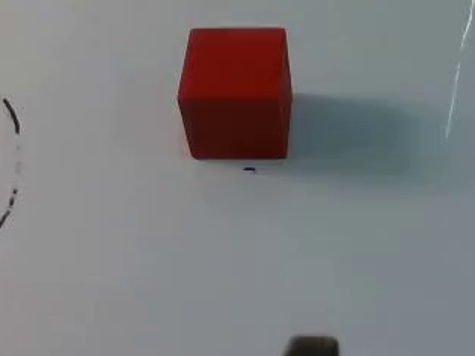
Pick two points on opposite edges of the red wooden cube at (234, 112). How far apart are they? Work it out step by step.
Actual size ≈ 6.7 cm
Edges: (234, 27), (234, 159)
Apparent size = 159 - 27 = 132 px
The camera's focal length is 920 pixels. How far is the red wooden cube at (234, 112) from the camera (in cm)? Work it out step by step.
Distance from the camera = focal length * actual size / apparent size = 920 * 6.7 / 132 = 46.7 cm
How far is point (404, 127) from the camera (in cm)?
49.2
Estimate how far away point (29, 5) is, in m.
0.562
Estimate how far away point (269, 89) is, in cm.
44.0
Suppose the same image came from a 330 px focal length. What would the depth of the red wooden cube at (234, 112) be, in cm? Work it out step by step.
Distance from the camera = focal length * actual size / apparent size = 330 * 6.7 / 132 = 16.8 cm
